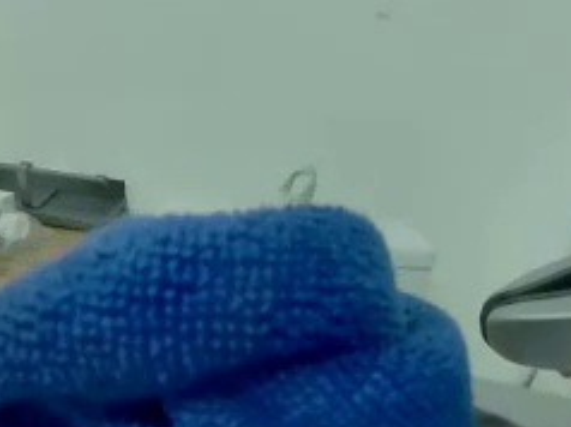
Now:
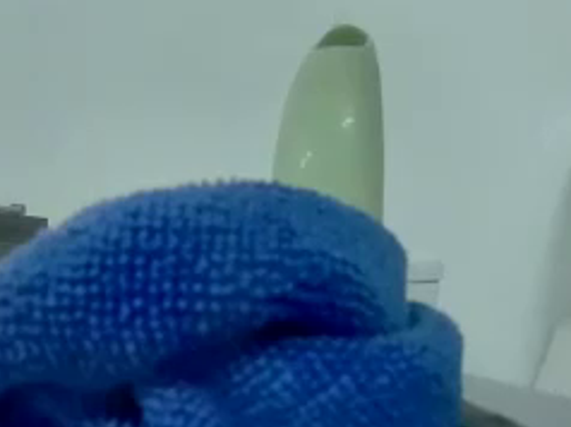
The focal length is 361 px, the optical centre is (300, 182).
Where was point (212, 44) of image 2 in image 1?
[261, 36]
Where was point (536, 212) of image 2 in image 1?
[566, 204]
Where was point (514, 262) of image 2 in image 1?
[536, 249]
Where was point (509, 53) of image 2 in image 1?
[560, 44]
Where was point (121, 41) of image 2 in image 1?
[181, 34]
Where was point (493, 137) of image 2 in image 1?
[530, 129]
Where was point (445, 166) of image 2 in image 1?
[475, 154]
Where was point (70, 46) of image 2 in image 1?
[138, 39]
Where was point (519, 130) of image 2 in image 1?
[560, 123]
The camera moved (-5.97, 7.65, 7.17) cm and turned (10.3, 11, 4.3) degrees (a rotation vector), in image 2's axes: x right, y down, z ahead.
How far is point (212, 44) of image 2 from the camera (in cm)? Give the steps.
In image 1: (261, 36)
Lens distortion: too large to triangulate
Depth ≈ 50.5 cm
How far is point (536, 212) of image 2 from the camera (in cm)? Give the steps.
In image 1: (566, 204)
Lens distortion: too large to triangulate
Depth ≈ 70.2 cm
